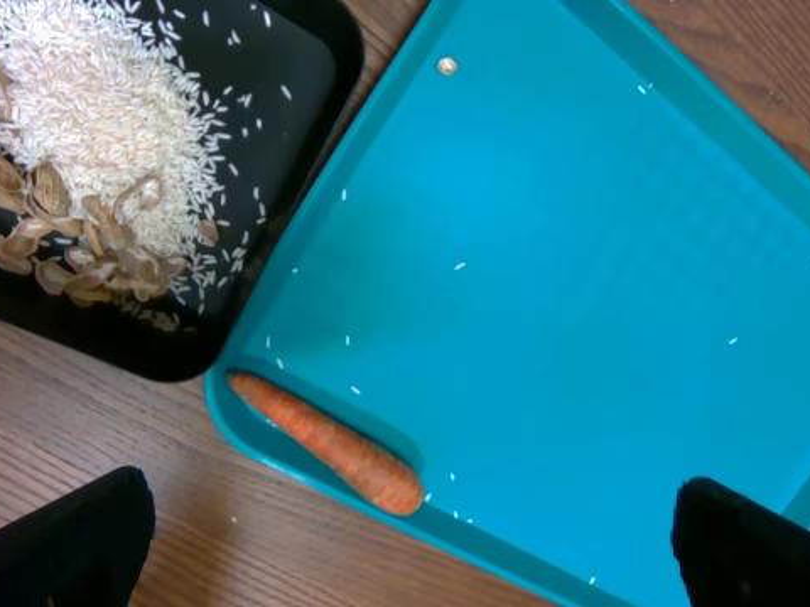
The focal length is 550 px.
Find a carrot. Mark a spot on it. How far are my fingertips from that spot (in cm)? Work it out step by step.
Where the fingertips would meet: pixel (409, 498), depth ≈ 9.5 cm
Carrot: pixel (370, 469), depth ≈ 29.4 cm
Forward = object depth - fingertip depth = 29.4 - 9.5 = 19.9 cm
Right of the fingertips ≈ -2.3 cm
Down from the fingertips ≈ 5.5 cm
Total distance = √(forward² + right² + down²) = √(19.9² + (-2.3)² + 5.5²) = 20.8 cm
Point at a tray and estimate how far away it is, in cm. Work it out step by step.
Position in the image: (637, 322)
Edges: (449, 549), (734, 106)
Size in pixels = √((734 - 449)² + (549 - 106)²) = 527 px
Real size ≈ 30.0 cm
Depth = focal length · real size / size in pixels = 550 · 30.0 / 527 = 31.3 cm
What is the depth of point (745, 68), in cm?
30.8
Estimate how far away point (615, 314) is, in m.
0.325
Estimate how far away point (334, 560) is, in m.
0.334
